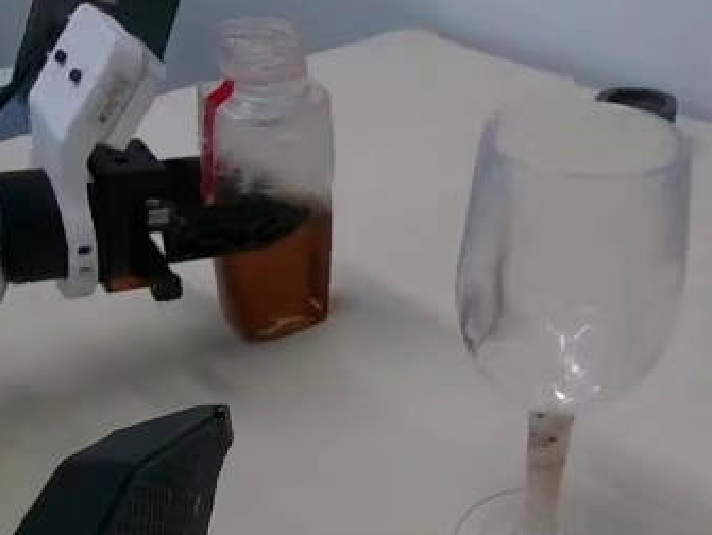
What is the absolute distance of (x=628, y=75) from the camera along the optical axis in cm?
74.0

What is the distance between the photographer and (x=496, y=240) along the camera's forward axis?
22.6cm

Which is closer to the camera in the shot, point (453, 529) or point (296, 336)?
point (453, 529)

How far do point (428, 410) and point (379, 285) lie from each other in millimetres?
112

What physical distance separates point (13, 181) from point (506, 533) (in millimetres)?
244

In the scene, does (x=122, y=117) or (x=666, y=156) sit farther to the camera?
(x=122, y=117)

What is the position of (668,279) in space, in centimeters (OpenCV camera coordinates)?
(8.7, 0.3, 22.8)

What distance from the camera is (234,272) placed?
410 millimetres

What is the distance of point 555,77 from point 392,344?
43.7cm

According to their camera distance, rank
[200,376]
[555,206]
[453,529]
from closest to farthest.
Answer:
[555,206]
[453,529]
[200,376]

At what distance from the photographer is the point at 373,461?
35.7cm

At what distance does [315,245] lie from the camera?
0.421 m

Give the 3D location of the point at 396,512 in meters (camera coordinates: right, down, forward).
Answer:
(0.016, 0.099, 0.331)

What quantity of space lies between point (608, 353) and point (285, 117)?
0.648 feet

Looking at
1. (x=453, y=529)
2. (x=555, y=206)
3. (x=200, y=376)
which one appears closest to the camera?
(x=555, y=206)

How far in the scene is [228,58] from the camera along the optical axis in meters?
0.366

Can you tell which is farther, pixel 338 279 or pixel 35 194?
pixel 338 279

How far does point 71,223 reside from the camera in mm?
355

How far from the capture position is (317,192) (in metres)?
0.406

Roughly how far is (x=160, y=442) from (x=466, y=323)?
0.173 meters

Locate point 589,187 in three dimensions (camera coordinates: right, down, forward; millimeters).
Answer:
(58, -20, 206)

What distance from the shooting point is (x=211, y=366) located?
1.380 feet

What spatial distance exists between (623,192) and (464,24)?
0.686 meters
